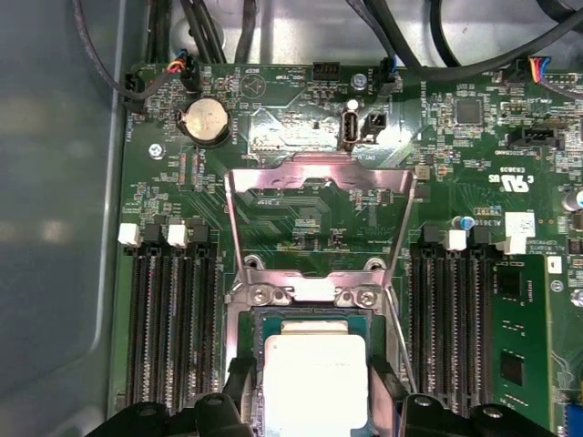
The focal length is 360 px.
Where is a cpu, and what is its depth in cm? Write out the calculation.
Position in the image: (313, 373)
Edges: (262, 385), (367, 385)
Apparent size = 367 - 262 = 105 px
True size ≈ 4.3 cm
Distance = focal length * true size / apparent size = 360 * 4.3 / 105 = 14.7 cm
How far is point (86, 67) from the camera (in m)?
0.14
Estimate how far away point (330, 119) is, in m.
0.17
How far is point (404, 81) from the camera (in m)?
0.17
